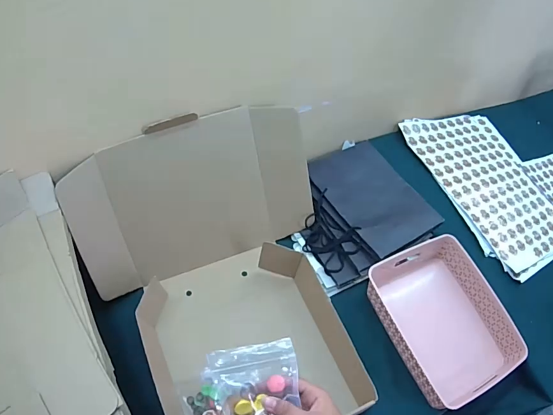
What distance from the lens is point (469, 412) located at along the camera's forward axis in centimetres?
64.7

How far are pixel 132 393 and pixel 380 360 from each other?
46.3 centimetres

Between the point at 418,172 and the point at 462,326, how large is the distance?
16.12 inches

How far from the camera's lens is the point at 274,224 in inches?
33.15

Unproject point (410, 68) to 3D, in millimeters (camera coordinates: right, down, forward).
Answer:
(355, -384, 970)

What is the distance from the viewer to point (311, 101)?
85.7 centimetres

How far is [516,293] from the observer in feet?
2.46

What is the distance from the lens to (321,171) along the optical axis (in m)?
0.92

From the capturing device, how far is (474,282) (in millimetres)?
748

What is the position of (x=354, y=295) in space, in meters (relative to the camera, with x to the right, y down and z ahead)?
(0.158, 0.177, 0.770)

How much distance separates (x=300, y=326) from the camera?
2.438 feet

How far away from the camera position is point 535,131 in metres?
1.18

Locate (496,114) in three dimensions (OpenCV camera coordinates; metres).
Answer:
(0.768, -0.344, 1.198)

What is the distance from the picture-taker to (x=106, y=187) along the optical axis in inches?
26.35
